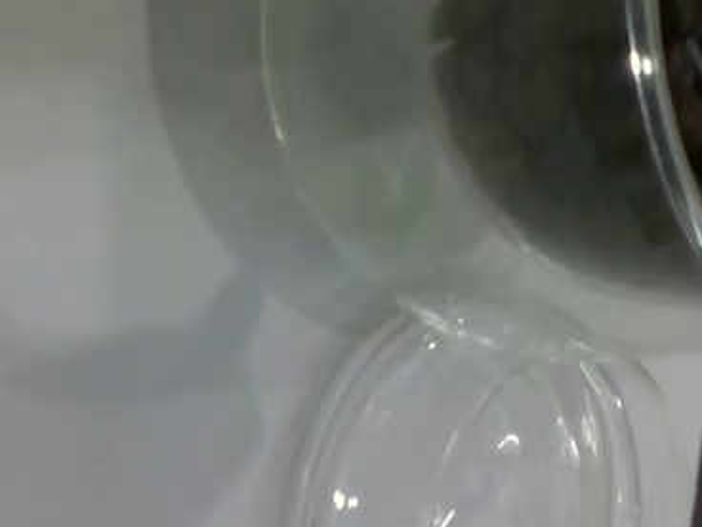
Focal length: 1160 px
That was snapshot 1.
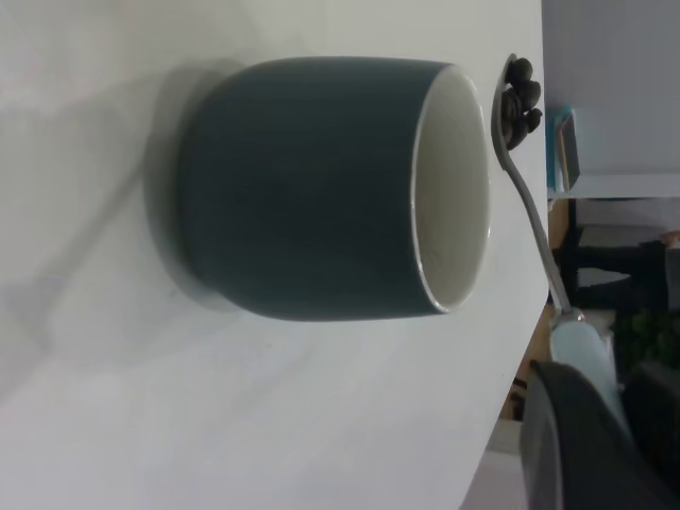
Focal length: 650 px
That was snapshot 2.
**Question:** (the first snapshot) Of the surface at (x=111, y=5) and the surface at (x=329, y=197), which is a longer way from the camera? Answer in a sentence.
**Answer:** The surface at (x=329, y=197) sits farther back.

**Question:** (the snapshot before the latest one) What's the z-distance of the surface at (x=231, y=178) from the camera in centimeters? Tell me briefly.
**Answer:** About 18.9 centimeters.

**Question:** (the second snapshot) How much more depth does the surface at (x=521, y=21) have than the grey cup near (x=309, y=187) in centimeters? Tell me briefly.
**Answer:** Roughly 45.4 centimeters.

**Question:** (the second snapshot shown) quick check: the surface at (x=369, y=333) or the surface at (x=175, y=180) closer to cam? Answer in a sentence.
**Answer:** The surface at (x=175, y=180) is nearer.

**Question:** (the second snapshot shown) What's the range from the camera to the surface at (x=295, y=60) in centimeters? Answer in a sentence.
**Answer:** It's 21.9 centimeters away.

